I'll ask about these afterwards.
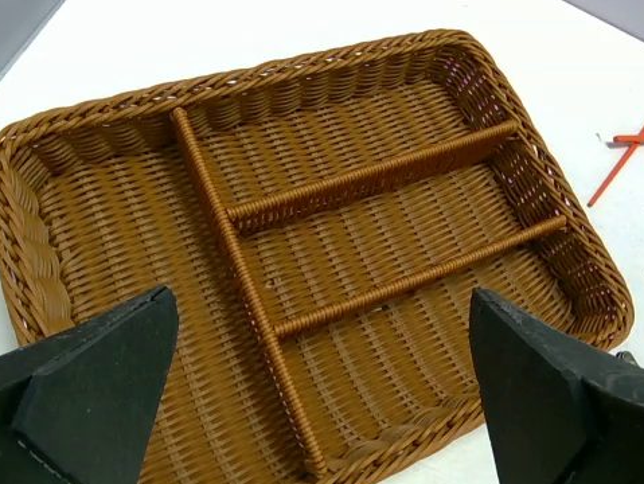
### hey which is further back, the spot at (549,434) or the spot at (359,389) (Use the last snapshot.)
The spot at (359,389).

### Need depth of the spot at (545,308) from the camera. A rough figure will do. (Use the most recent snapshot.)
17 inches.

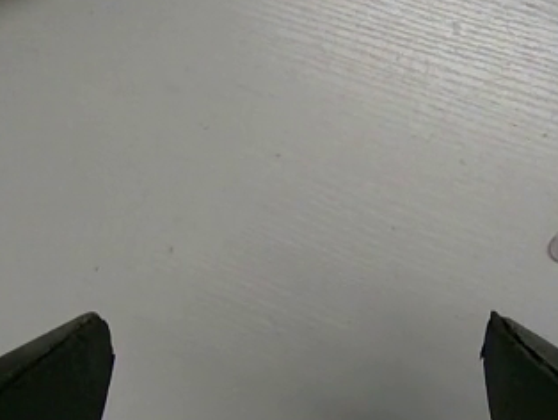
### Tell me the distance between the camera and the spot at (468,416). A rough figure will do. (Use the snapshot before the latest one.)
13 inches.

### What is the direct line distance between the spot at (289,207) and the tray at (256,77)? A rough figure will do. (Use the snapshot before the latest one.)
4 inches.

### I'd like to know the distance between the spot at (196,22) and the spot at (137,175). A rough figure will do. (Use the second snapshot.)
3 inches.

